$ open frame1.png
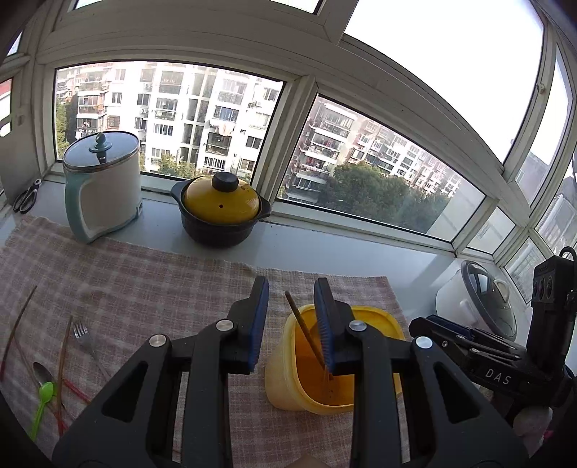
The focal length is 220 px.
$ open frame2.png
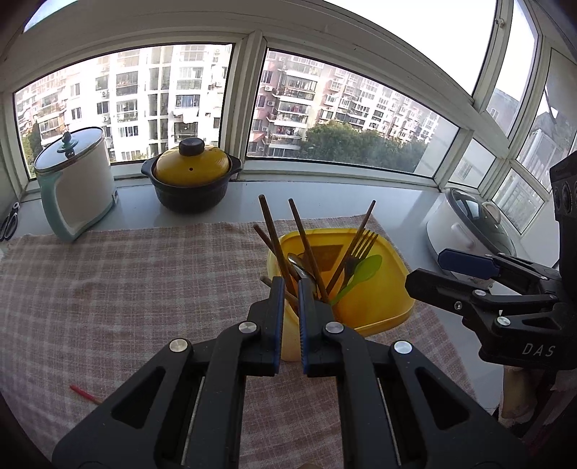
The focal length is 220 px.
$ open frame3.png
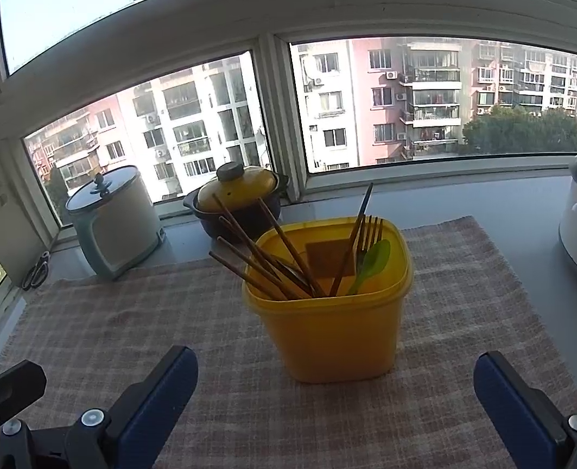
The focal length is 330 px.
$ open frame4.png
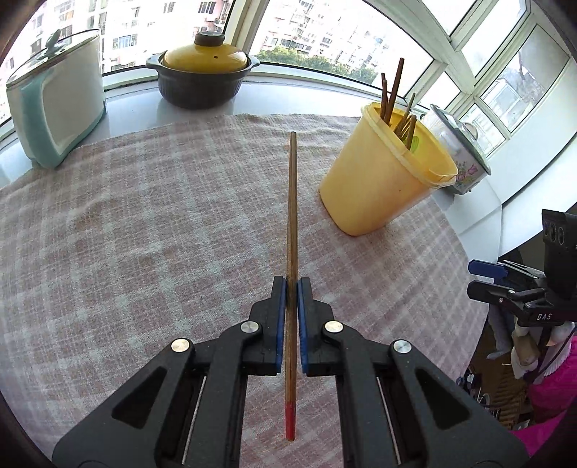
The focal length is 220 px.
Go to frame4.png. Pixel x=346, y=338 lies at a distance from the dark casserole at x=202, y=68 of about 32.3 centimeters.
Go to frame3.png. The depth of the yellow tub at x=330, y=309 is 24.6 centimeters.
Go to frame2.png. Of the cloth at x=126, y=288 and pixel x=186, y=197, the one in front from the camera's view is the cloth at x=126, y=288.
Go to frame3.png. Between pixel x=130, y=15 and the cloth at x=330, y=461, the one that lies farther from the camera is pixel x=130, y=15.
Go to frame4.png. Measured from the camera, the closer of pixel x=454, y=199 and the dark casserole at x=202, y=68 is the dark casserole at x=202, y=68.
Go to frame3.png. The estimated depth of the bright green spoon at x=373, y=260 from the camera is 32.3 centimeters.
